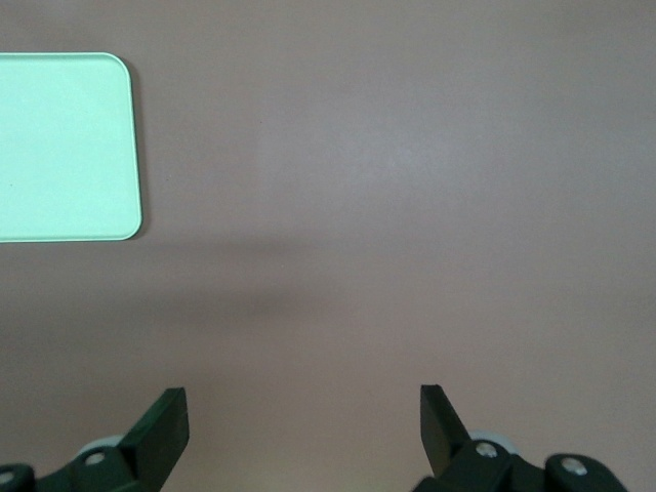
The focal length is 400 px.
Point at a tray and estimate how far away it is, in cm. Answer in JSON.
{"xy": [69, 173], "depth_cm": 58.4}
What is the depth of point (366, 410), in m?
0.648
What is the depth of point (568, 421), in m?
0.655
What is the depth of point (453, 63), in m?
0.568
